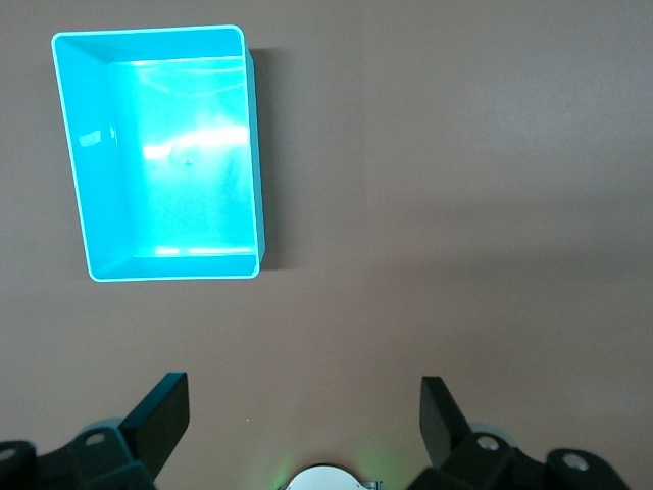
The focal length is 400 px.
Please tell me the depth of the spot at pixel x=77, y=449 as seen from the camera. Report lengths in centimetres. 10.0 centimetres
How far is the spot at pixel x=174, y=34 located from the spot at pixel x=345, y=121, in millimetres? 254 millimetres
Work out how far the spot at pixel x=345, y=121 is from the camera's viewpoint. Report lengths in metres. 0.597 metres
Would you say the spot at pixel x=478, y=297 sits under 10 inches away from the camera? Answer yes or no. no
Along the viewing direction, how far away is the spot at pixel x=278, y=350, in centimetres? 67.6 centimetres
